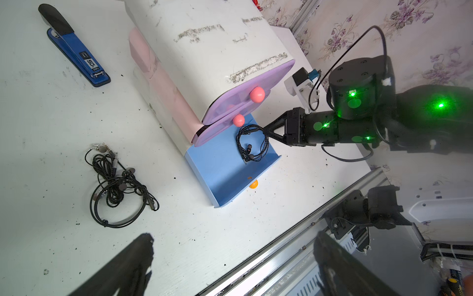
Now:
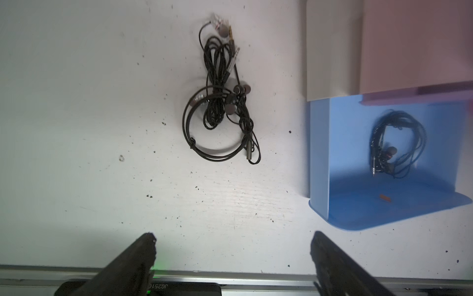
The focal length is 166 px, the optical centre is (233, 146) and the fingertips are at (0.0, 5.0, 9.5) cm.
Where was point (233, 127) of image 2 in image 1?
[133, 196]
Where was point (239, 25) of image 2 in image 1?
[112, 141]
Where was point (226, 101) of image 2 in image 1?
[118, 183]
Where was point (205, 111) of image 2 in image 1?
[106, 197]
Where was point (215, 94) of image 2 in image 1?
[109, 184]
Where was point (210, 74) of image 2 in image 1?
[101, 175]
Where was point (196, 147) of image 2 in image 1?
[110, 224]
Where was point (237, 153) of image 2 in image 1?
[143, 210]
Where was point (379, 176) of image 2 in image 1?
[249, 163]
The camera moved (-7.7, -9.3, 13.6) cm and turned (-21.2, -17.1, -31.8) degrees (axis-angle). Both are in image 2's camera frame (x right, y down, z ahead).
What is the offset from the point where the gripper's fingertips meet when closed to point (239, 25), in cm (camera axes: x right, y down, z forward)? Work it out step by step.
Same point in image 1: (112, 141)
Lens distortion: small
Without the rotation = (112, 141) rotated by (21.2, 17.1, 31.8) degrees = (199, 32)
Shift in x = 199 − 239 = -40 px
Pixels from centre = 199 − 233 = -34 px
Depth = (focal length × move right − pixels from centre × move ahead) ÷ shift = (166 × (-7.7) − (-34) × 13.6) ÷ (-40) = (-1278.2 − (-462.4)) ÷ (-40) = -815.8 ÷ (-40) = 20.4 cm
Right of the camera ≈ 0.7 cm
Down from the camera ≈ -13.9 cm
Offset = (right, down, depth) − fingertips = (0.7, -13.9, 20.4) − (0.0, 5.0, 9.5) = (0.7, -18.9, 10.9) cm
Between the fingers? no
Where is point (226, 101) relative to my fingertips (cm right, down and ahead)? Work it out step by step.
Same point in image 1: (118, 183)
Lens distortion: small
Without the rotation = (118, 183) rotated by (21.2, 17.1, 31.8) degrees = (189, 75)
Shift in x = 189 − 226 = -37 px
Pixels from centre = 189 − 233 = -44 px
Depth = (focal length × move right − pixels from centre × move ahead) ÷ shift = (166 × (-7.7) − (-44) × 13.6) ÷ (-37) = (-1278.2 − (-598.4)) ÷ (-37) = -679.8 ÷ (-37) = 18.4 cm
Right of the camera ≈ -0.8 cm
Down from the camera ≈ -4.7 cm
Offset = (right, down, depth) − fingertips = (-0.8, -4.7, 18.4) − (0.0, 5.0, 9.5) = (-0.8, -9.7, 8.9) cm
Between the fingers? no
